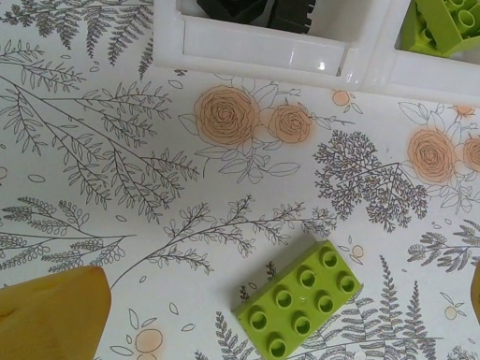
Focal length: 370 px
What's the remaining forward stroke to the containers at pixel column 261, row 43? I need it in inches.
Approx. 5 inches

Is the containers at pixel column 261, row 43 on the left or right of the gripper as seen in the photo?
Left

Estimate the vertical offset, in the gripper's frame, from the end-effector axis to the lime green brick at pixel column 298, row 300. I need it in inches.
Down by 3 inches

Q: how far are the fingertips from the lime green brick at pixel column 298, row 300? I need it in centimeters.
Approx. 10 centimeters

